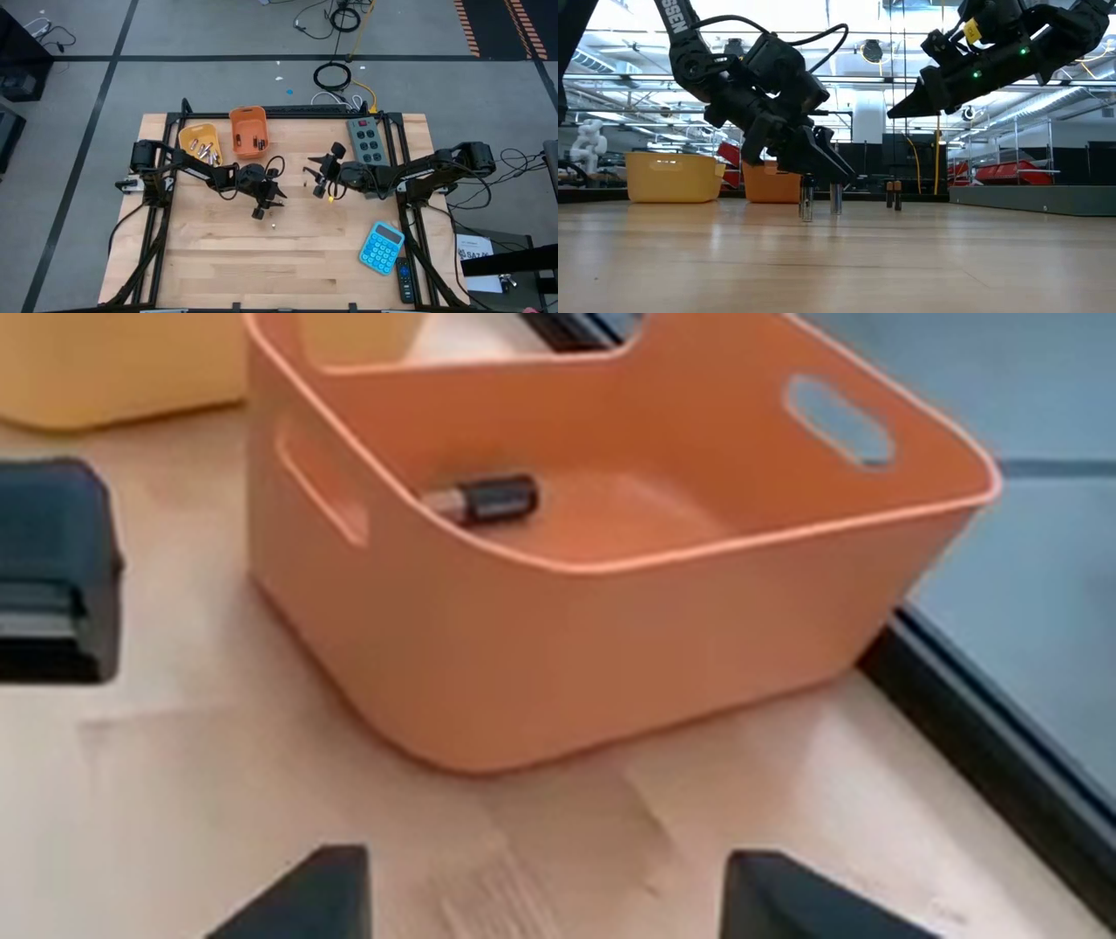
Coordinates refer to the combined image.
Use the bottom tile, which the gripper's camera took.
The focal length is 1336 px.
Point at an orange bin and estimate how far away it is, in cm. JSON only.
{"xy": [606, 510], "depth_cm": 47.0}
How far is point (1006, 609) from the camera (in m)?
2.338
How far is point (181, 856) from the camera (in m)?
0.305
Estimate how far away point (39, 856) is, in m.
0.294
